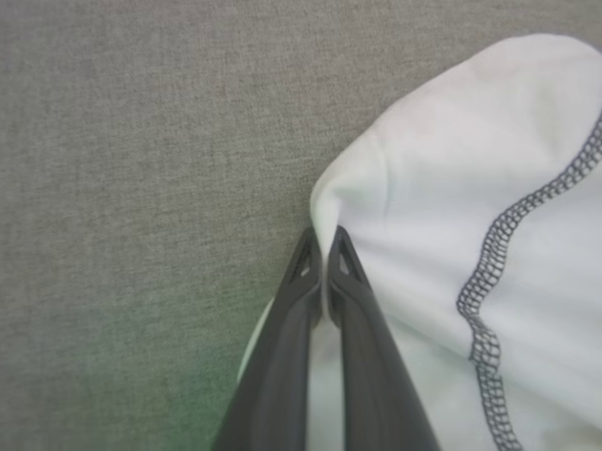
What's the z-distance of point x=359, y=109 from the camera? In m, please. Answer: 0.113
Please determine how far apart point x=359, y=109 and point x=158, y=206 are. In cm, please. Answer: 8.2
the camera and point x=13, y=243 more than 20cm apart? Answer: no
